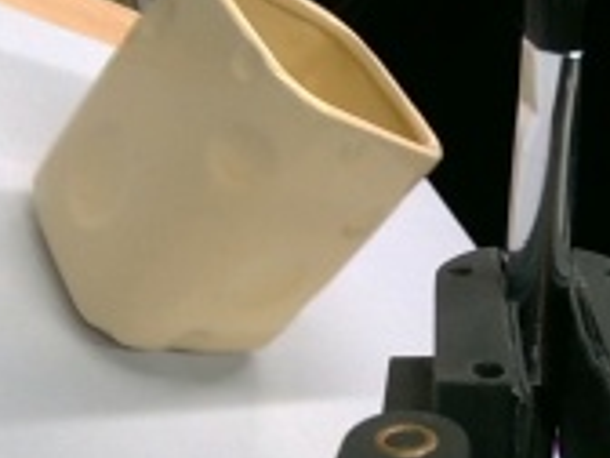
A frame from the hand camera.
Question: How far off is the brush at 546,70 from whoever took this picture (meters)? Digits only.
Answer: 0.086

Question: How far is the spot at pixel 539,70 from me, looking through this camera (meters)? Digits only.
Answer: 0.087

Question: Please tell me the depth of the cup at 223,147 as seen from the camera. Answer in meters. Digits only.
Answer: 0.225

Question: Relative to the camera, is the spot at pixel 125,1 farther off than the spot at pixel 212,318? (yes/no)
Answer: Yes

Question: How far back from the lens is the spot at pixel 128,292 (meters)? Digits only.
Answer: 0.250

